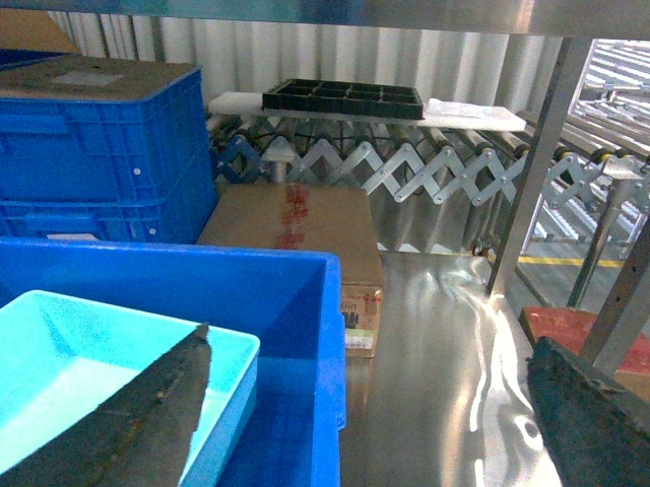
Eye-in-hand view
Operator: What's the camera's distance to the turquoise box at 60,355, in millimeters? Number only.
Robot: 557
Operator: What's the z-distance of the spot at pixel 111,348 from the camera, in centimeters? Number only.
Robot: 53.6
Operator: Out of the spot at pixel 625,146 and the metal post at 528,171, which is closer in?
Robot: metal post at 528,171
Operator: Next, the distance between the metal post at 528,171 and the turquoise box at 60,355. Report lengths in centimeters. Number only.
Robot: 92.6
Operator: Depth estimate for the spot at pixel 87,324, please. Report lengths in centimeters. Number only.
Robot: 52.4
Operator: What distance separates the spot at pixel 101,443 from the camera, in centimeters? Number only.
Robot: 6.4
